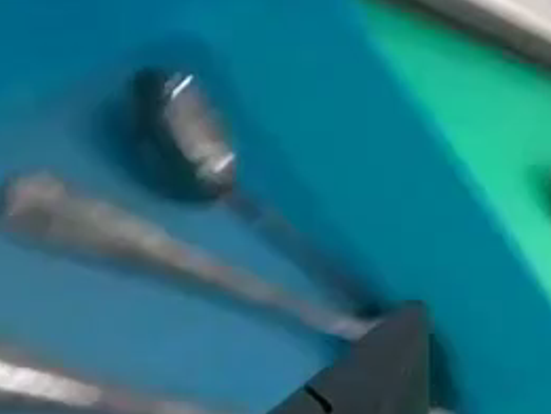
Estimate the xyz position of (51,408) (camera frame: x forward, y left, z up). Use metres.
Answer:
(0.223, 0.064, -0.060)

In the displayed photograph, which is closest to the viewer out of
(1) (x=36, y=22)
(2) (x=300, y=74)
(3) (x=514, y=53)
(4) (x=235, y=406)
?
(1) (x=36, y=22)

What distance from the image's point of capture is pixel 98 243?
0.245 meters

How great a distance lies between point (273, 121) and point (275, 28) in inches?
1.58

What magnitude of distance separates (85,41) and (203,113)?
45 mm

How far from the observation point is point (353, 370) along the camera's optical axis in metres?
0.080

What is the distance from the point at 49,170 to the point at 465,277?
161 mm

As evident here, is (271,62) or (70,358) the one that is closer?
(70,358)

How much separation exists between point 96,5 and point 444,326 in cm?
18.7

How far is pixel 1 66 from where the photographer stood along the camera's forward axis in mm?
230

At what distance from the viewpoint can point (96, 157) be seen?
0.844 feet

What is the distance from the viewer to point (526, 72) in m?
0.448

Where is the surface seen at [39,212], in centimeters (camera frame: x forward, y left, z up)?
(23.7, 7.1, -0.2)

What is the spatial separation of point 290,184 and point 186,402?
0.326 feet

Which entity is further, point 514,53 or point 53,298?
point 514,53

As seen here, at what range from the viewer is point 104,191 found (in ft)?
0.833

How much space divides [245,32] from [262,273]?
9.7cm

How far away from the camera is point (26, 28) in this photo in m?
0.219

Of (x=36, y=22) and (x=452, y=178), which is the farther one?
(x=452, y=178)

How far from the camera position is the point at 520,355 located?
0.938 feet

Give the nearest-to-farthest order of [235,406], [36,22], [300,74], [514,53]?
[36,22]
[235,406]
[300,74]
[514,53]

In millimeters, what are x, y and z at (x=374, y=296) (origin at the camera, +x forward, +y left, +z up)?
(302, -44, -40)

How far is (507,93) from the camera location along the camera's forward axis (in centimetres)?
42.5
